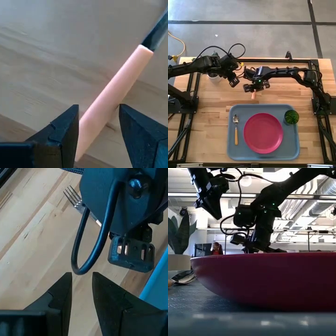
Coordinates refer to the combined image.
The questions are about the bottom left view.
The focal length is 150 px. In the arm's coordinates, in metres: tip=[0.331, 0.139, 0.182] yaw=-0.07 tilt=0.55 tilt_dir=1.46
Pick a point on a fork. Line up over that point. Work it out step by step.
Fork: at (72, 195)
Where the gripper would land: (72, 282)
Error right in the picture ≈ 0.000 m
Error up in the picture ≈ 0.184 m
Picture right, in the arm's axes = (cos(yaw), sin(yaw)) = (cos(-0.07), sin(-0.07)) = (0.998, -0.070)
Picture up, in the arm's axes = (-sin(yaw), cos(yaw)) = (0.070, 0.998)
Move = error right * picture right + error up * picture up = 0.000 * (0.998, -0.070) + 0.184 * (0.070, 0.998) = (0.013, 0.184) m
Target = tip + move = (0.331, 0.139) + (0.013, 0.184) = (0.344, 0.323) m
Distance to move = sqrt(0.013^2 + 0.184^2) = 0.184 m
Lined up to begin with (within 0.02 m)? 0.184 >= 0.02, so no
